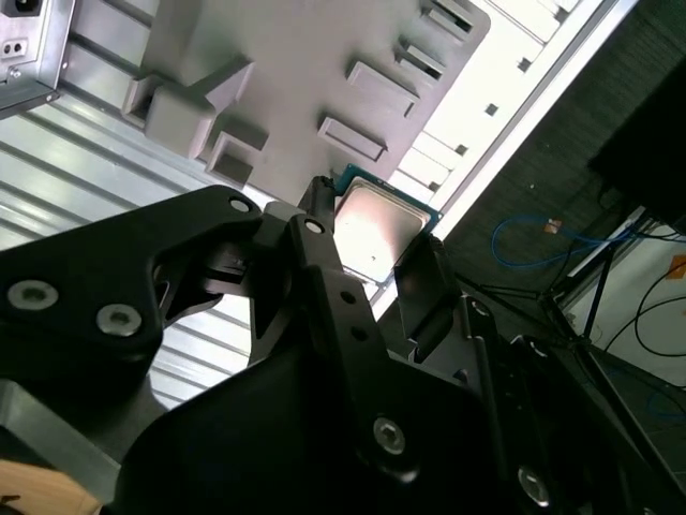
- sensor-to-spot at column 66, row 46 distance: 32 cm
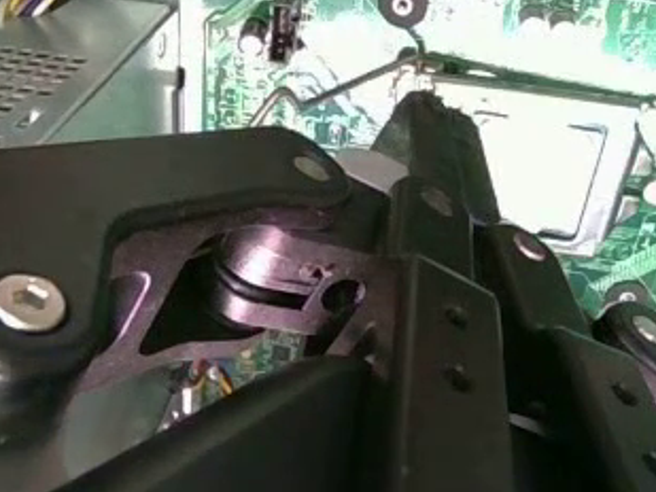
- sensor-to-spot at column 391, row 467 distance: 7 cm
